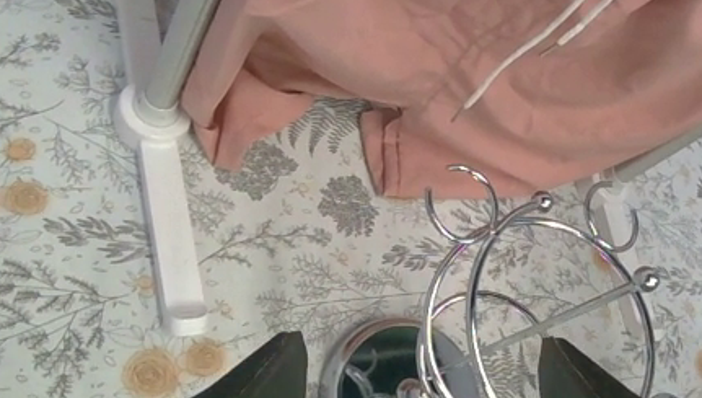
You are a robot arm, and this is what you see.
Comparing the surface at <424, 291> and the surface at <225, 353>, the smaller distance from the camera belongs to the surface at <225, 353>.
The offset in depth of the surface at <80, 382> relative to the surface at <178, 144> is -103 mm.
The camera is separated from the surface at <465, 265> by 685 mm.
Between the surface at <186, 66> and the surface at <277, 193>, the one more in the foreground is the surface at <186, 66>.
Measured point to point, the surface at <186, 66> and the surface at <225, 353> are 219 mm apart.
